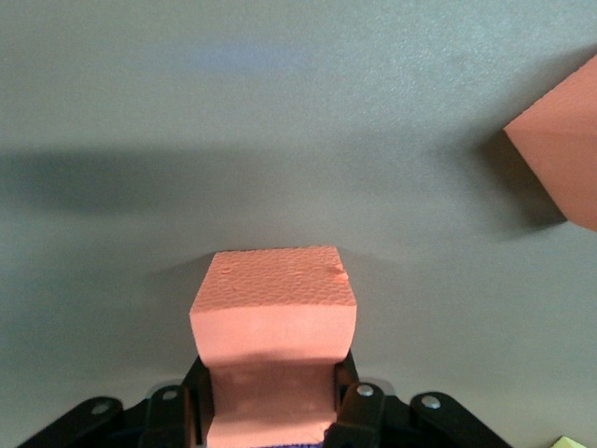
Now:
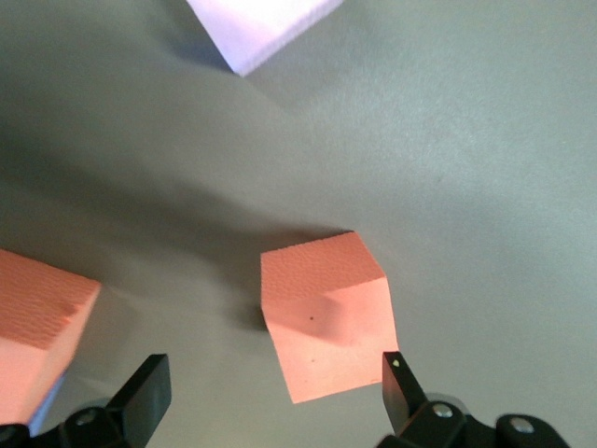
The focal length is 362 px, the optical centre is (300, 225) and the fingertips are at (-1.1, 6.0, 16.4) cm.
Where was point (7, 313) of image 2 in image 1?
[285, 287]
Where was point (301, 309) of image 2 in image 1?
out of view
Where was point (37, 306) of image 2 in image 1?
[304, 276]
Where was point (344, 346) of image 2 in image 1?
out of view
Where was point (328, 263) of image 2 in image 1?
out of view
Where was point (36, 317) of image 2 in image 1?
[314, 283]
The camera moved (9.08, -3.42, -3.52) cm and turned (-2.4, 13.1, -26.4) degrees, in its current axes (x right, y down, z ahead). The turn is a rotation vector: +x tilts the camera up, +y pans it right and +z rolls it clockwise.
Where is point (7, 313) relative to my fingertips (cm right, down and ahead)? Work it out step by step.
In image 1: (285, 287)
Lens distortion: small
Corrected for the turn = (285, 287) rotated by (2.4, -13.1, 26.4) degrees = (179, 241)
Shift in x = 179 - 7 = 172 px
Pixels from centre = 179 - 300 = -121 px
Depth = (focal length * move right - pixels from centre * move ahead) / shift = (362 * 9.08 - (-121) * (-3.52)) / 172 = (3286.96 - 425.92) / 172 = 2861.04 / 172 = 16.6 cm
Right of the camera: about -13.6 cm
Down from the camera: about 4.1 cm
From the fingertips = (right, down, depth) - fingertips = (-13.6, 4.1, 16.6) - (-1.1, 6.0, 16.4) = (-12.5, -1.9, 0.2) cm
Between the fingers? no
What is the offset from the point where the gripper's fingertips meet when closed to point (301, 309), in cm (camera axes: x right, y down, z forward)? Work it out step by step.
In image 1: out of view, so can't triangulate
Depth by eye: about 16.9 cm
Right of the camera = (x - centre x) * depth / focal length = (301 - 300) * 16.9 / 362 = 0.0 cm
Down from the camera = (y - centre y) * depth / focal length = (309 - 225) * 16.9 / 362 = 3.9 cm
From the fingertips = (right, down, depth) - fingertips = (0.0, 3.9, 16.9) - (-1.1, 6.0, 16.4) = (1.1, -2.1, 0.5) cm
Between the fingers? no
